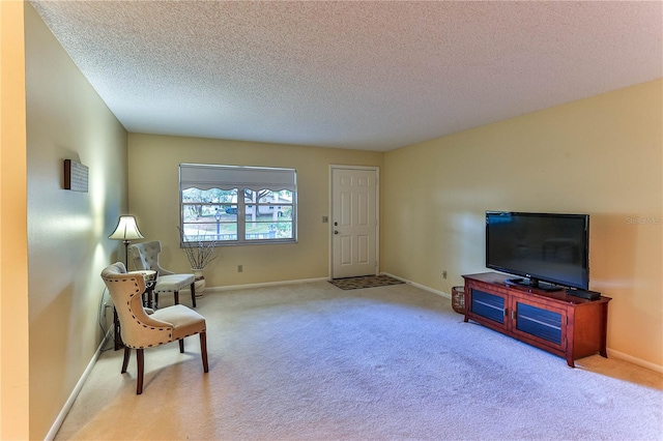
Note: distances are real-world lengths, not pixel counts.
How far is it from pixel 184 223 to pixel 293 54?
11.9ft

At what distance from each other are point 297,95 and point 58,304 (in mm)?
2483

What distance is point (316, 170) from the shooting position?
228 inches

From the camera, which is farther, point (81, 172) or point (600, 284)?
point (600, 284)

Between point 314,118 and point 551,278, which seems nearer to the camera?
point 551,278

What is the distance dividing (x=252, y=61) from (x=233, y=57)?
135mm

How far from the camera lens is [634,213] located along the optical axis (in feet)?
9.09

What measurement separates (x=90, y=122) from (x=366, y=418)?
3244 millimetres

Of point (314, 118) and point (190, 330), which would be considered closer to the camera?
point (190, 330)

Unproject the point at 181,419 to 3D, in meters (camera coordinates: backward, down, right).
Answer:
(-2.05, 1.27, -0.95)

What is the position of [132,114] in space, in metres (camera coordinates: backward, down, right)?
(-3.73, -1.23, -2.31)

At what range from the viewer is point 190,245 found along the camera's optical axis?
4996mm

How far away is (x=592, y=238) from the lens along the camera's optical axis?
3.06 meters

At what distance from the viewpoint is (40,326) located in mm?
1825

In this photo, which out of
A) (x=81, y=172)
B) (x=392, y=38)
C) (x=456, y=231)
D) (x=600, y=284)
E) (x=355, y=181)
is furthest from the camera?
(x=355, y=181)

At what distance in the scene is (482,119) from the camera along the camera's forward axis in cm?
389

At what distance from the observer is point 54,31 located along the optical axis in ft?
6.52

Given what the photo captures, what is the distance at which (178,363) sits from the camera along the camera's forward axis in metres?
2.79

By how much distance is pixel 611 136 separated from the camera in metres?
2.92

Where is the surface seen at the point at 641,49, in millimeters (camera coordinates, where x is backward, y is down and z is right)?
(-2141, -1141, 2065)

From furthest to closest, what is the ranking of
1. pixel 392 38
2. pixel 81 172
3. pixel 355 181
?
pixel 355 181, pixel 81 172, pixel 392 38

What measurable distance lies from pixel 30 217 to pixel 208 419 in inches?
61.7

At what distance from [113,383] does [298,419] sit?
1.52m
